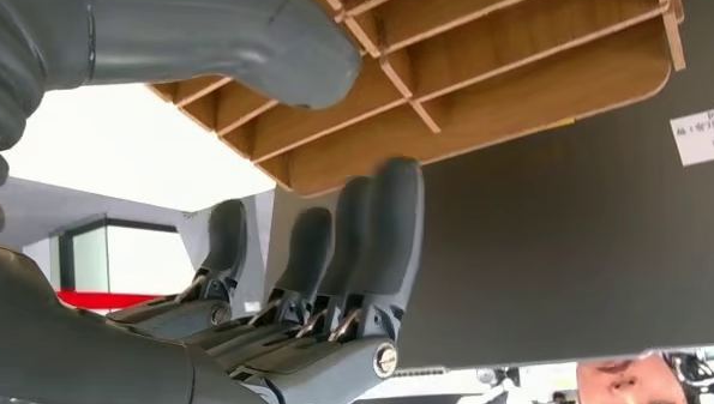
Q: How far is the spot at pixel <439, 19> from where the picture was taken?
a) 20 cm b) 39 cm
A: a
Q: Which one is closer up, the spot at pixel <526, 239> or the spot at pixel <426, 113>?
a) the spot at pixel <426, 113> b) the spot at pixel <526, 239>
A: a
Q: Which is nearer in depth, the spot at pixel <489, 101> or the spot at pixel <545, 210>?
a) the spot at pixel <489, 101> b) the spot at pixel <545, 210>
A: a
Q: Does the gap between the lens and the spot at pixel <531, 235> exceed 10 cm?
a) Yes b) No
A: a
